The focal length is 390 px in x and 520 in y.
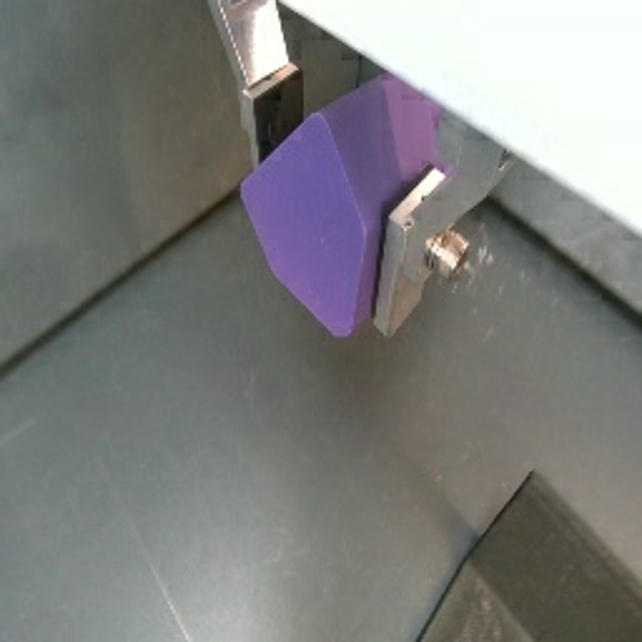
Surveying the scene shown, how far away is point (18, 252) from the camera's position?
7.93 inches

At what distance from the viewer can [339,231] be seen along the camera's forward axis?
11.6cm

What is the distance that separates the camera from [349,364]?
21.3 centimetres

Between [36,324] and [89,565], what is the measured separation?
10.1cm

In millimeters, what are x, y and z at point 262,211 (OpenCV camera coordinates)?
(-18, -29, 138)

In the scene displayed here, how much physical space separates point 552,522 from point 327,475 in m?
0.094

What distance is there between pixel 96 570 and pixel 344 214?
0.523ft

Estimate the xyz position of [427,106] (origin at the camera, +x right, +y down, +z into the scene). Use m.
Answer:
(0.035, -0.050, 0.120)

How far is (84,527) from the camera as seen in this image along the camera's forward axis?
0.582 ft

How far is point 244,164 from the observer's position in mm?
259

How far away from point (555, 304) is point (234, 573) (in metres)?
0.209

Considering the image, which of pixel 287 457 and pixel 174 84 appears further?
pixel 174 84

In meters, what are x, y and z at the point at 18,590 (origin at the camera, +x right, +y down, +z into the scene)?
(-0.127, 0.087, 0.167)

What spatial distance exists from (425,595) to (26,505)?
7.27 inches

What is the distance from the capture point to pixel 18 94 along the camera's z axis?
0.195 m

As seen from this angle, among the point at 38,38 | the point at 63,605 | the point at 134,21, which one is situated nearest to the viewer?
the point at 63,605

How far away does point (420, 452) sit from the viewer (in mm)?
193

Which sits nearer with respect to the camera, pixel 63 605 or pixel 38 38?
pixel 63 605

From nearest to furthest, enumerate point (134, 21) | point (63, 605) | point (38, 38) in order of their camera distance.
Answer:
point (63, 605), point (38, 38), point (134, 21)

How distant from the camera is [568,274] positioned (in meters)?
0.239

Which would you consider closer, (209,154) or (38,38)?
(38,38)

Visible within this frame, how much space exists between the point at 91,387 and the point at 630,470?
27.6 cm

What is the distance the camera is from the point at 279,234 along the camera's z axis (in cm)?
13.6
